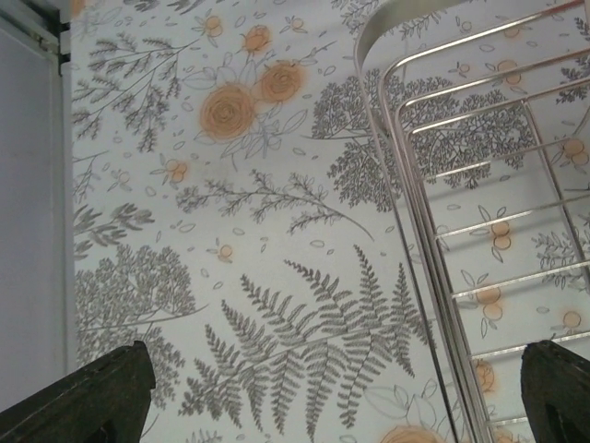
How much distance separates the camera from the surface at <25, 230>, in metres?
~0.319 metres
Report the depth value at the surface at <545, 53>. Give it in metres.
~0.222 metres
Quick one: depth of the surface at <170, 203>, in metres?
~0.271 metres
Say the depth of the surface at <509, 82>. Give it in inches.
~8.9 inches
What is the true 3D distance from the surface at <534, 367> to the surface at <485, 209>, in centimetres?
~14.9 centimetres
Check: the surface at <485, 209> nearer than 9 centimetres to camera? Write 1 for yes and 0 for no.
0
